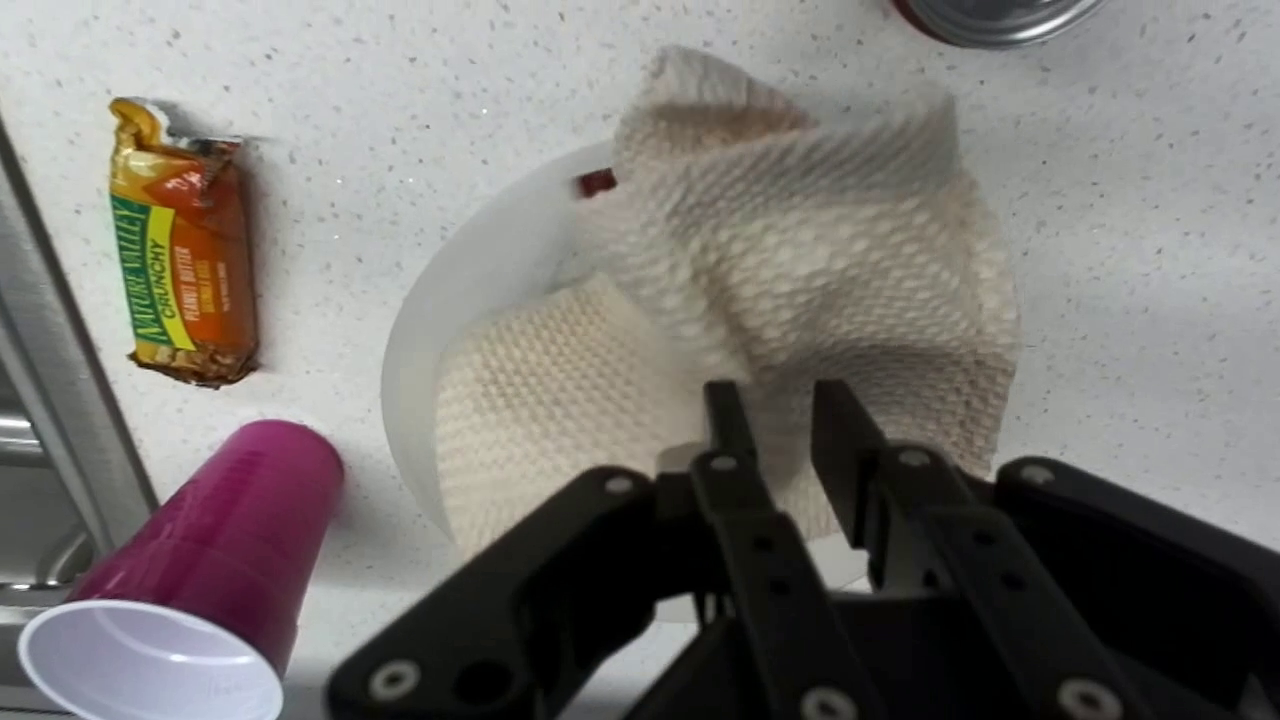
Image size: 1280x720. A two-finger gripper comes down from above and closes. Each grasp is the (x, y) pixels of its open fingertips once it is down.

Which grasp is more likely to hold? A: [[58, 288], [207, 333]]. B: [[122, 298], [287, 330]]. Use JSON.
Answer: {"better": "B", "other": "finger_hits_object"}

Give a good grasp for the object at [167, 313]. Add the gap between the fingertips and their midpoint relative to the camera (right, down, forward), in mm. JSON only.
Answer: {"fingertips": [[108, 215], [288, 302]], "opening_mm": 72, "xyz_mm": [-182, -37, 299]}

